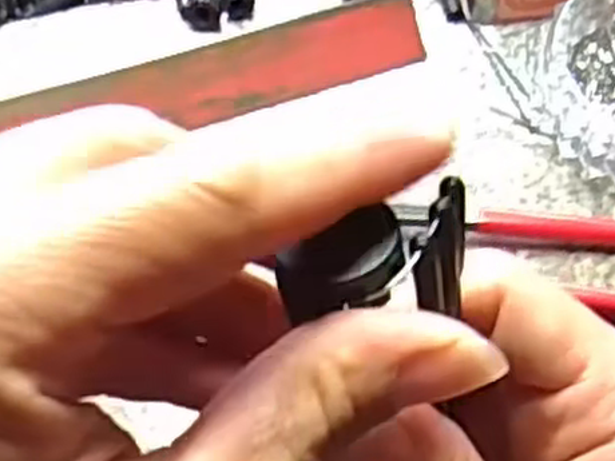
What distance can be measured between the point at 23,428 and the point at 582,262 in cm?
33.7

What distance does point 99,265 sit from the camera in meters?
0.11

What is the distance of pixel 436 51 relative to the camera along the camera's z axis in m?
0.49

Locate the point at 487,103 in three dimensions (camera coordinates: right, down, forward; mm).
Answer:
(88, -61, 464)

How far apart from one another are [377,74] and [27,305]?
389 millimetres

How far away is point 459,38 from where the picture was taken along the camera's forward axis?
0.49 meters

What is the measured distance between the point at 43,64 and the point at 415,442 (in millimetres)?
411

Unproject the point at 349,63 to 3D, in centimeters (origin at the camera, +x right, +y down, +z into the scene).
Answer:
(2.2, -8.0, 47.1)

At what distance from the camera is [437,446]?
15.8 centimetres

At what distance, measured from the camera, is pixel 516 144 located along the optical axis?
0.45m

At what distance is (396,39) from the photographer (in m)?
0.48

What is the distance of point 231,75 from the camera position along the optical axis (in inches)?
18.24

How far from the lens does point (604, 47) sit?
0.45 m

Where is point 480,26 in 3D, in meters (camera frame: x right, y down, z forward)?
(0.090, -0.104, 0.492)

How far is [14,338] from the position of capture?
10.3 cm
